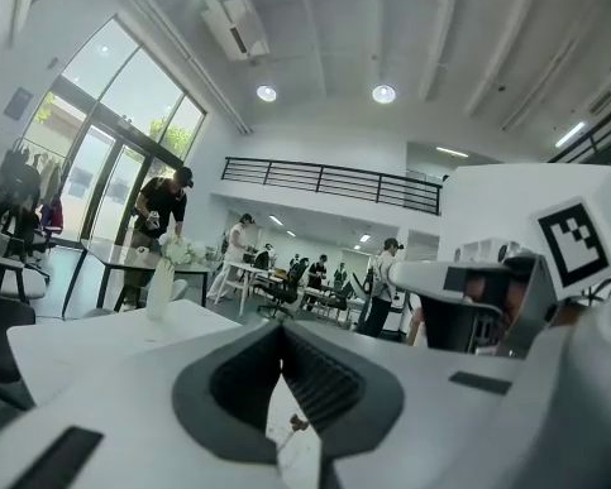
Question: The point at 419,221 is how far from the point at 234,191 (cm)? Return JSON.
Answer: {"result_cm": 493}

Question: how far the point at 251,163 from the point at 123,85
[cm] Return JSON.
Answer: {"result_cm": 396}

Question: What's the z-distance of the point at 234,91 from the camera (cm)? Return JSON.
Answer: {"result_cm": 456}

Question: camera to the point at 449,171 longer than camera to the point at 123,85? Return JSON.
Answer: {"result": true}

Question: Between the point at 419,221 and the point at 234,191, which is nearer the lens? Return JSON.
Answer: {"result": "point at 419,221"}

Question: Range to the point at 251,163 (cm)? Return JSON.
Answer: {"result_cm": 536}

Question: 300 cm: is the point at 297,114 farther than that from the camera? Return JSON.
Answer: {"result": true}

